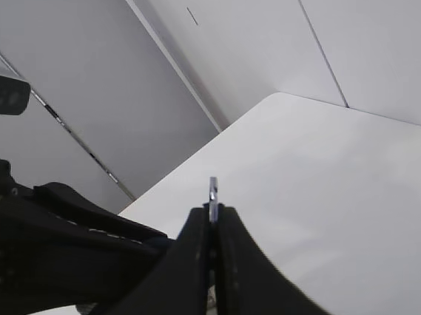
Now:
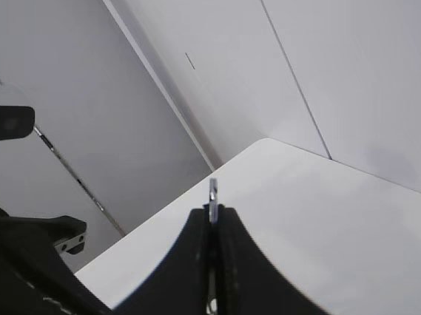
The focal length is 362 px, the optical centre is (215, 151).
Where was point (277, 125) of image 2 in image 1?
[288, 76]
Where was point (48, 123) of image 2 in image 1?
[51, 94]
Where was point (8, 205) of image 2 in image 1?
[17, 177]
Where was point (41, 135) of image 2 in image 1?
[46, 105]
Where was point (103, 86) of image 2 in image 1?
[102, 50]
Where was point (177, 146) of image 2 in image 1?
[183, 110]
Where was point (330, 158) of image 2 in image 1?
[347, 106]
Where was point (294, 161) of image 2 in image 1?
[307, 114]
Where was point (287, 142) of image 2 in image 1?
[299, 95]
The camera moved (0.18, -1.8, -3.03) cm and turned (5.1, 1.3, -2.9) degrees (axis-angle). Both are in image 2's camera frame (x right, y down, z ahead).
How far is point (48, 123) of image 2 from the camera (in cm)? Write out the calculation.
In image 1: (51, 94)
Lens distortion: small
Corrected for the turn = (51, 94) rotated by (-5.1, -1.3, 2.9) degrees = (45, 118)
Parallax in y = 118 - 123 = -5 px, too small to triangulate
Depth ≈ 100.9 cm
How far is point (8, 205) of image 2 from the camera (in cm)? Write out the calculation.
In image 1: (17, 177)
Lens distortion: small
Corrected for the turn = (17, 177) rotated by (-5.1, -1.3, 2.9) degrees = (2, 200)
Parallax in x = 2 - 8 = -6 px, too small to triangulate
Depth ≈ 99.3 cm
